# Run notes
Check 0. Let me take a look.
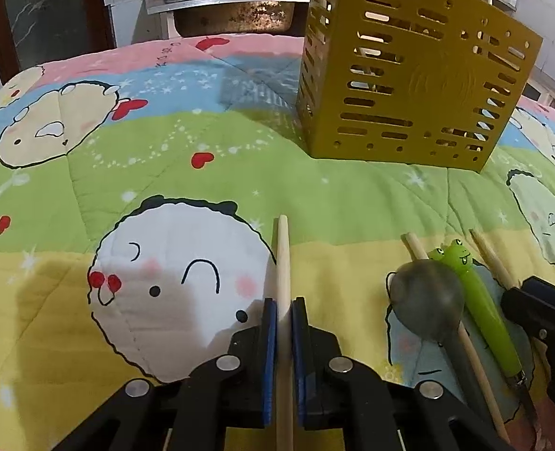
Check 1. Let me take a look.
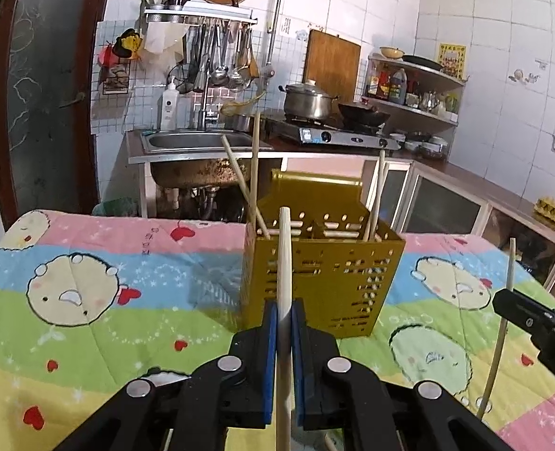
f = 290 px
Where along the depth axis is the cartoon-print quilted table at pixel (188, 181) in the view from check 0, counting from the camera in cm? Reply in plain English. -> The image puts the cartoon-print quilted table at pixel (188, 181) in the view from check 0 at a depth of 15.9 cm.
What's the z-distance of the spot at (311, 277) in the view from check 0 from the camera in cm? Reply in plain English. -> Relative to the camera, the spot at (311, 277) in the view from check 0 sits at a depth of 13.0 cm.
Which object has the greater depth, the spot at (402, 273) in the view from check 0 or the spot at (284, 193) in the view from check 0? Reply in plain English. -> Between the spot at (402, 273) in the view from check 0 and the spot at (284, 193) in the view from check 0, the greater distance from the camera belongs to the spot at (284, 193) in the view from check 0.
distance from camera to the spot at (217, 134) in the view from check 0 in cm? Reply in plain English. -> The depth of the spot at (217, 134) in the view from check 0 is 18.5 cm.
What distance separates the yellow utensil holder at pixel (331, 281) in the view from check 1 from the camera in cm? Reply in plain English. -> The yellow utensil holder at pixel (331, 281) in the view from check 1 has a depth from the camera of 26.9 cm.
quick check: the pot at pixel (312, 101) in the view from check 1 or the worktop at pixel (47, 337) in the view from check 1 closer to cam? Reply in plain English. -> The nearer to the camera, of the pot at pixel (312, 101) in the view from check 1 and the worktop at pixel (47, 337) in the view from check 1, is the worktop.
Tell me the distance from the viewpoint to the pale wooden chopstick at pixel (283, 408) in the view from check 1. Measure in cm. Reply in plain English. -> The pale wooden chopstick at pixel (283, 408) in the view from check 1 has a depth from the camera of 9.6 cm.
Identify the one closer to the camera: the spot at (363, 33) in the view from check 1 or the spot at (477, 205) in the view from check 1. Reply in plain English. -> Checking the spot at (363, 33) in the view from check 1 against the spot at (477, 205) in the view from check 1, the one with less depth is the spot at (477, 205) in the view from check 1.
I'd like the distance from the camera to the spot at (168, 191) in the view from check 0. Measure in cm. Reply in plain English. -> Measured from the camera, the spot at (168, 191) in the view from check 0 is 15.4 cm away.
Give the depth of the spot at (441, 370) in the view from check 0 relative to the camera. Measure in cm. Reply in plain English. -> The spot at (441, 370) in the view from check 0 appears at a camera distance of 10.3 cm.
